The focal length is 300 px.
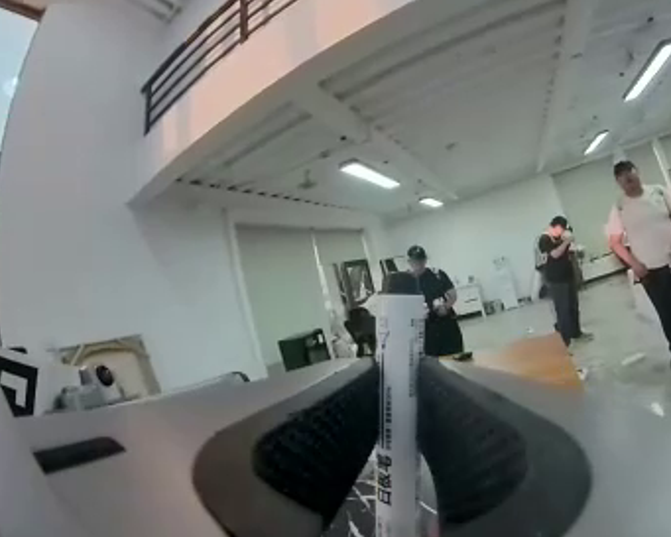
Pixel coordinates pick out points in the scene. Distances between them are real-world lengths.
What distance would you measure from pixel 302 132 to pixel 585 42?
268.4 centimetres

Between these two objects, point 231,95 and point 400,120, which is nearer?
point 231,95

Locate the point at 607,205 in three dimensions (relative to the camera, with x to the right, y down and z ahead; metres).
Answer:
(5.198, -1.008, 4.153)

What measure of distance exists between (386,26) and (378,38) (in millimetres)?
89

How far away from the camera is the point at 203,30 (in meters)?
2.190

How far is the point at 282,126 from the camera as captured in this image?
245.6 centimetres

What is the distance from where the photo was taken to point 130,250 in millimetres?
2683

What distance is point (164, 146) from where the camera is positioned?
2.234 m

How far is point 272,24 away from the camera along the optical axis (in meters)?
1.498

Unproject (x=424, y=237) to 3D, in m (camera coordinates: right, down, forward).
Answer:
(1.830, -0.626, 5.936)

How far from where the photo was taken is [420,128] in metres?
2.910

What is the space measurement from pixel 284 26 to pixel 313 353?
3.538 m

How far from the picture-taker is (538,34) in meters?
1.487

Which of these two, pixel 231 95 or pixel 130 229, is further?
pixel 130 229

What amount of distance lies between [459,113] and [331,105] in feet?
4.871

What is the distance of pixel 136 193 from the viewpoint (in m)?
2.578

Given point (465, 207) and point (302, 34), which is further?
point (465, 207)
